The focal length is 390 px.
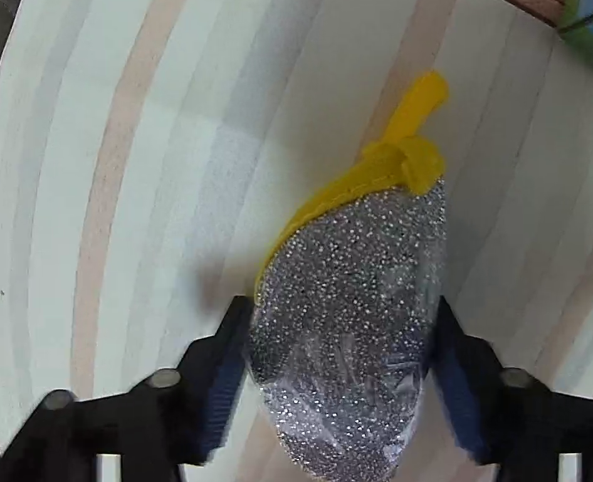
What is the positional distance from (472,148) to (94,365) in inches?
6.15

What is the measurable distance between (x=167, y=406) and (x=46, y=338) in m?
0.097

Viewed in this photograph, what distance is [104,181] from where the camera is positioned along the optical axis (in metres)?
0.114

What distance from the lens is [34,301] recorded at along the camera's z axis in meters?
0.130

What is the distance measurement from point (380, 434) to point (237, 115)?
0.315 feet

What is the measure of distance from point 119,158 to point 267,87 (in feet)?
0.172

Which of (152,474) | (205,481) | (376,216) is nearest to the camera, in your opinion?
(152,474)

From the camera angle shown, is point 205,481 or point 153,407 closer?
point 153,407

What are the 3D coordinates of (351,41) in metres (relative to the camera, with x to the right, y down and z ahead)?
(0.015, -0.056, 0.097)

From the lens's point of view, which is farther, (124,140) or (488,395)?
(124,140)

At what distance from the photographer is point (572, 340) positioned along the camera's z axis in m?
0.112

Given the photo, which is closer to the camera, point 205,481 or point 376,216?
point 376,216

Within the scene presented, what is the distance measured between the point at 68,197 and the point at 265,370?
0.088m

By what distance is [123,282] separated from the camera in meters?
0.122

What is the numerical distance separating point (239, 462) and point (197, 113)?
0.131m

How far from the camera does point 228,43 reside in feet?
0.328

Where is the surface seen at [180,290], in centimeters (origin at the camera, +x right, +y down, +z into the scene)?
(-3.7, 1.6, 12.0)

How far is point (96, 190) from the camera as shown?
11.5 centimetres

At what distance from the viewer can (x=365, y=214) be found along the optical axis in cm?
8.9

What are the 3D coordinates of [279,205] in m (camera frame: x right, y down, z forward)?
(-0.005, -0.010, 0.110)

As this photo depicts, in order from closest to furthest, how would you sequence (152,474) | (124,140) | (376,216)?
(152,474), (376,216), (124,140)

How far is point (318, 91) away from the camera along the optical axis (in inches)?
3.99

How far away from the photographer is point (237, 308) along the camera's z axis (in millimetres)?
112
